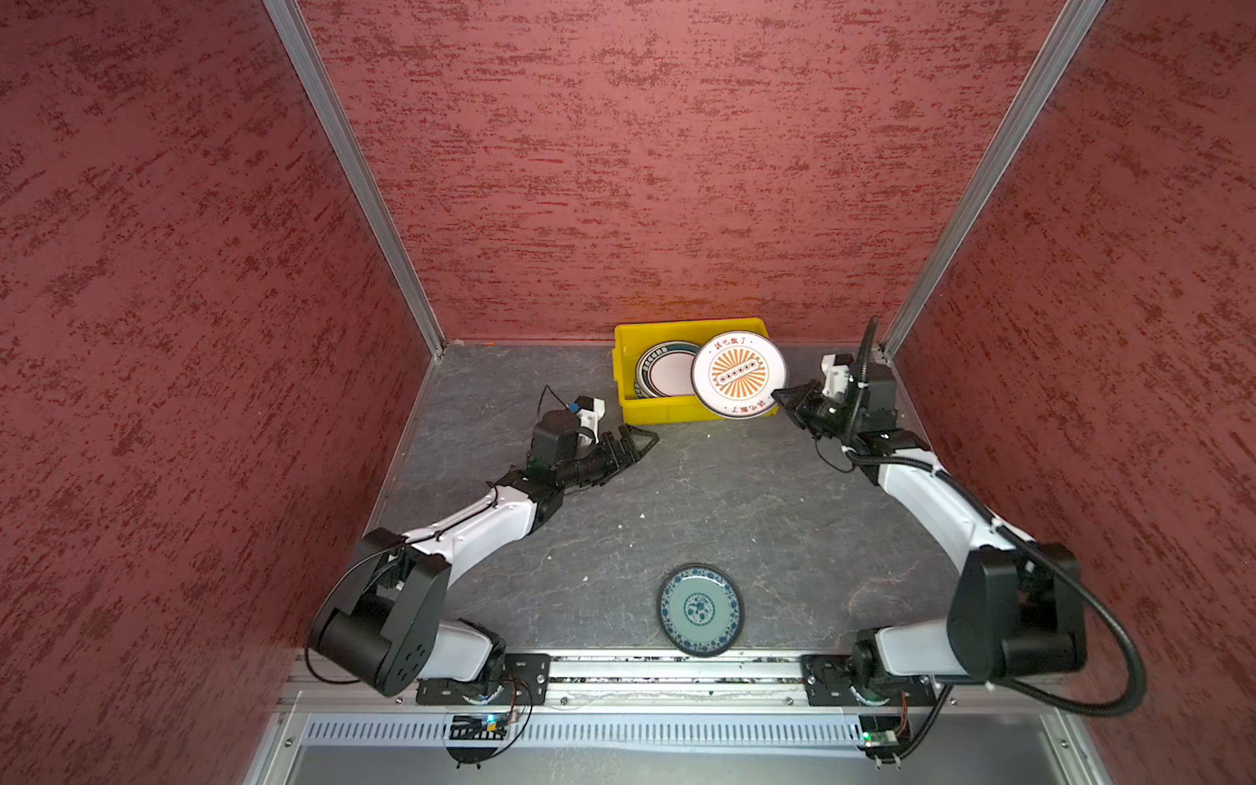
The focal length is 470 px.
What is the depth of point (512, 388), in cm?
115.9
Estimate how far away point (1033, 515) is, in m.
0.82
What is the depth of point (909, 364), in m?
1.22
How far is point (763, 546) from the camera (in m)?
0.90
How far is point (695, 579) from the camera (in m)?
0.86
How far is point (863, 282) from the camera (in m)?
1.14
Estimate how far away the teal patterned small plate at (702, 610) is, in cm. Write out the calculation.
Actual size ≈ 14.7 cm
Edge pixels: (659, 610), (744, 610)
Size in the image = 744 - 659 = 85 px
Depth = focal length * actual size / size in the image = 470 * 14.7 / 85 = 81.3 cm
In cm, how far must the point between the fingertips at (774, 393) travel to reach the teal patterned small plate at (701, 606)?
39.9
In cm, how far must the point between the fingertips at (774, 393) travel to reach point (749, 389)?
4.7
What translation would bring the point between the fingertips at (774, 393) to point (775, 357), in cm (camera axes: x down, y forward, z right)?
-6.9, 3.2, 1.1
